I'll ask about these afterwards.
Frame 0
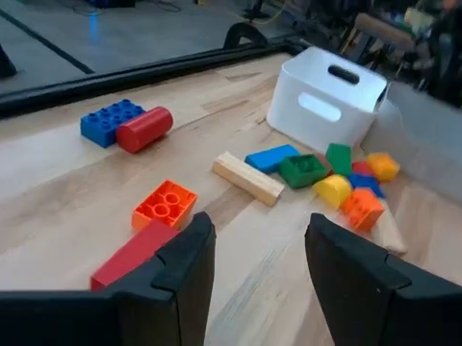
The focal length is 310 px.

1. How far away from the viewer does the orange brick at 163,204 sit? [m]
About 0.252 metres
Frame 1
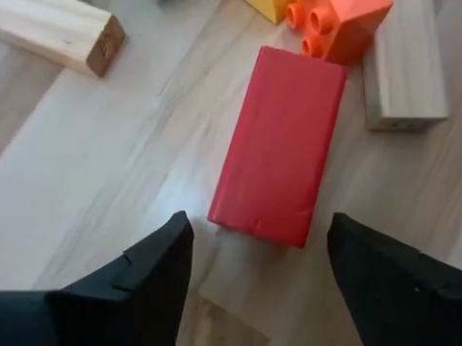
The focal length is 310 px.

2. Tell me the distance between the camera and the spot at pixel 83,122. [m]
About 0.131 metres
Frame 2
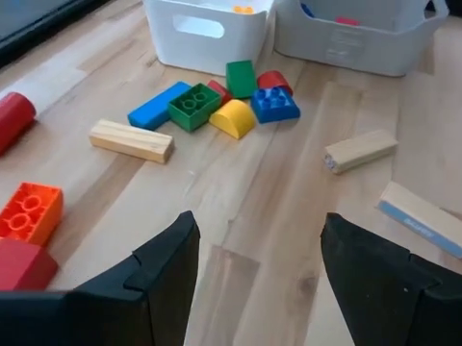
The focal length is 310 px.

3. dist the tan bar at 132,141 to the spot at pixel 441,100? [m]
About 0.368 metres
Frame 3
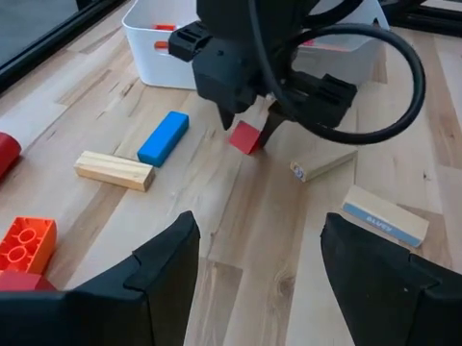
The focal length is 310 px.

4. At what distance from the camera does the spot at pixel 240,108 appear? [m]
About 0.242 metres
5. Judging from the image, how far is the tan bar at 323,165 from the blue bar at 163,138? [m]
About 0.174 metres
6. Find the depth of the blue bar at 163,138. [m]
About 0.340 metres
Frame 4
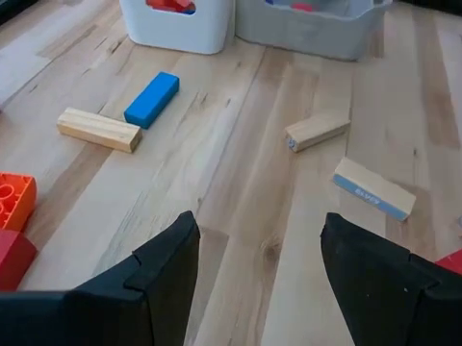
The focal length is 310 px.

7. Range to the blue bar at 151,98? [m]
About 0.324 metres
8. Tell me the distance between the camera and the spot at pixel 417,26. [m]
About 0.527 metres
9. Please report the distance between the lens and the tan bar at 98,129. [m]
About 0.292 metres
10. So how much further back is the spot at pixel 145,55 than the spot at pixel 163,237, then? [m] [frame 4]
About 0.308 metres
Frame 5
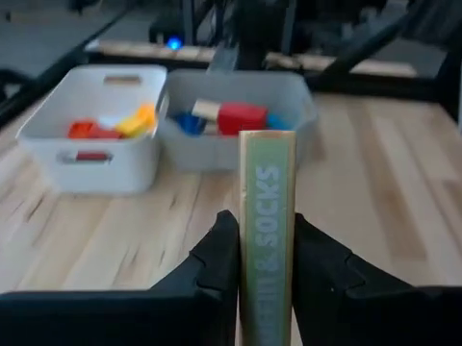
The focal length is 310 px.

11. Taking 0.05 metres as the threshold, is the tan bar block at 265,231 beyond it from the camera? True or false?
True
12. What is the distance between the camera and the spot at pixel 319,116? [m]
About 0.536 metres
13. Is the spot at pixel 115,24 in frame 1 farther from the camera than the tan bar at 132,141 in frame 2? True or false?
False
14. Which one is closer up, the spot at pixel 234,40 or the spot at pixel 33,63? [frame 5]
The spot at pixel 234,40
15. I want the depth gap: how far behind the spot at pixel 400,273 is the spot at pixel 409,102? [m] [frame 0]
About 0.467 metres
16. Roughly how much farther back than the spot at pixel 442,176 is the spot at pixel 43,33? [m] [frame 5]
About 3.265 metres
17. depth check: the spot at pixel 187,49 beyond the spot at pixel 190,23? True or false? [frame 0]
False
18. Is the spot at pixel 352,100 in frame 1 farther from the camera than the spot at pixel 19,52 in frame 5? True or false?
False
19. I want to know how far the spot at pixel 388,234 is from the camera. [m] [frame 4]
About 0.276 metres
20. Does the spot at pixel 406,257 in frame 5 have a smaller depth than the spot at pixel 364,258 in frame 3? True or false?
False
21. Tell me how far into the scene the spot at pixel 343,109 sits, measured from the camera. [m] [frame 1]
About 0.129 metres
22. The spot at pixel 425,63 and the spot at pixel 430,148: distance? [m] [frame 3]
About 0.222 metres
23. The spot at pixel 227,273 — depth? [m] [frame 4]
About 0.240 metres
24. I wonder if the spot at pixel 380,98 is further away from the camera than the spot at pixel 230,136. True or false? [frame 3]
True
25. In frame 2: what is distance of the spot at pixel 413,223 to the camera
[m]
About 0.256 metres
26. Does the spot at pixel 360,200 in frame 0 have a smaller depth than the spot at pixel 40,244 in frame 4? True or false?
False
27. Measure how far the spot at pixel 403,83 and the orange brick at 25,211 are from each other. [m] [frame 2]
About 0.435 metres
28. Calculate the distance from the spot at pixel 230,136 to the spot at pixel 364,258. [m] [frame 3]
About 0.292 metres
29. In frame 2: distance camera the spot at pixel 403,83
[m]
About 0.399 metres
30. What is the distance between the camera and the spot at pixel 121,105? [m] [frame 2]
About 0.339 metres
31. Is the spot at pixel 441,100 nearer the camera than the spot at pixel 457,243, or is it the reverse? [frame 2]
The spot at pixel 457,243
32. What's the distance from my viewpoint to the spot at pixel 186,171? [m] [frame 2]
About 0.286 metres
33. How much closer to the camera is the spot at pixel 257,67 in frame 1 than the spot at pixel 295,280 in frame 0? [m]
0.157 metres
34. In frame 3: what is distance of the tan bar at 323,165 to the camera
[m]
About 0.327 metres
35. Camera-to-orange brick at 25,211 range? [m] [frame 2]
About 0.228 metres
